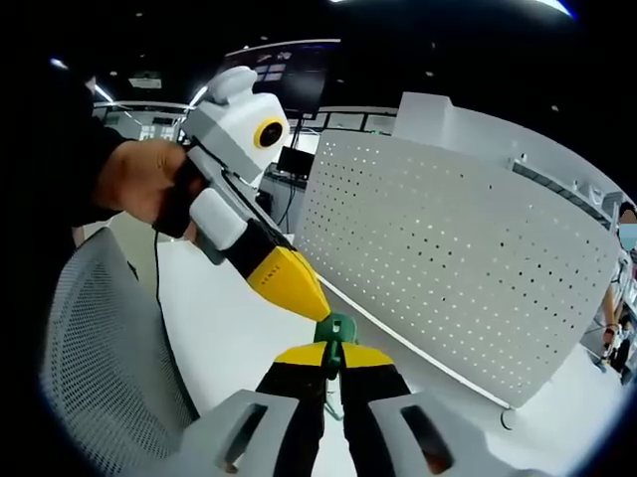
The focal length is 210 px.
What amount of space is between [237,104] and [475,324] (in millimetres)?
423

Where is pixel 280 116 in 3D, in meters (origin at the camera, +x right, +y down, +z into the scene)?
(-0.038, -0.098, 0.138)

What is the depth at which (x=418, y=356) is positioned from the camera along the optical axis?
34.5 cm

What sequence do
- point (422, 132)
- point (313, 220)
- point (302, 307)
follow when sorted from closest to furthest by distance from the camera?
point (302, 307), point (313, 220), point (422, 132)

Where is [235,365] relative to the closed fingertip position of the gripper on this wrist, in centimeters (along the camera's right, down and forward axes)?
(-14.3, 11.5, 11.1)

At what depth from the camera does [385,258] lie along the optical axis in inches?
15.78

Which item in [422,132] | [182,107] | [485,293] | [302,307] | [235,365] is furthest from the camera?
[182,107]

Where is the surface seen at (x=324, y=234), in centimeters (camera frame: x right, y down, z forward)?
(-1.0, -2.4, 51.4)

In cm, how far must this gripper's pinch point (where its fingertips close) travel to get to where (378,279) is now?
30.1

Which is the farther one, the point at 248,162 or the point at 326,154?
the point at 326,154

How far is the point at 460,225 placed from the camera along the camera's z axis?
29.5cm

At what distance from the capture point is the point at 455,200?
298mm

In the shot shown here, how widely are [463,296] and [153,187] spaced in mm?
419

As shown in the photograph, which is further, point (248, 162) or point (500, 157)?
point (500, 157)

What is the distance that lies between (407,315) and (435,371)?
131mm

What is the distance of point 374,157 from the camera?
1.316 ft

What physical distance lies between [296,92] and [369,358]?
0.757 meters

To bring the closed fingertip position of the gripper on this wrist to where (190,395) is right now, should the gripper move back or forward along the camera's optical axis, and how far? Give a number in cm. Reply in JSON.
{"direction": "forward", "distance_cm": 3.7}

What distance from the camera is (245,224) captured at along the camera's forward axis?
10.1cm

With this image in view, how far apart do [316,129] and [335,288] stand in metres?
5.104

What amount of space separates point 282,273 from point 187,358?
0.826ft

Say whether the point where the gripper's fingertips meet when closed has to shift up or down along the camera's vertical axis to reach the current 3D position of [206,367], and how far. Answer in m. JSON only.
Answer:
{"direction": "down", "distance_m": 0.113}

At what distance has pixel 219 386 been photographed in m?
0.197

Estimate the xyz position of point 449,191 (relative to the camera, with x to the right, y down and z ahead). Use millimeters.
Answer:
(200, -88, 303)

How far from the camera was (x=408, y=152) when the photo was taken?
1.141 ft

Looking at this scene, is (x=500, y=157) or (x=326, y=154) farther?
(x=500, y=157)

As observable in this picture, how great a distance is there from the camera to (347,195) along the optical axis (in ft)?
1.498
